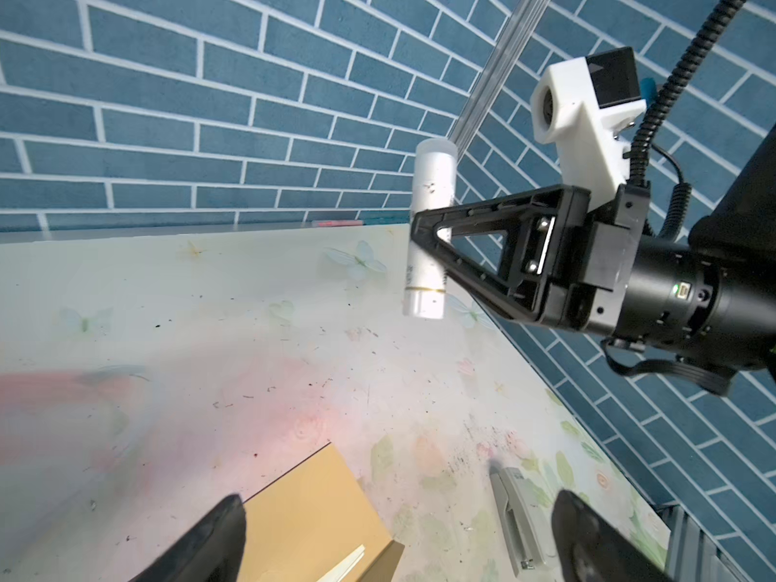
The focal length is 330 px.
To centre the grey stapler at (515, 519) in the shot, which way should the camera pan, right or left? right
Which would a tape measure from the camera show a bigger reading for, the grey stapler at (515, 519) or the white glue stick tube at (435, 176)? the grey stapler
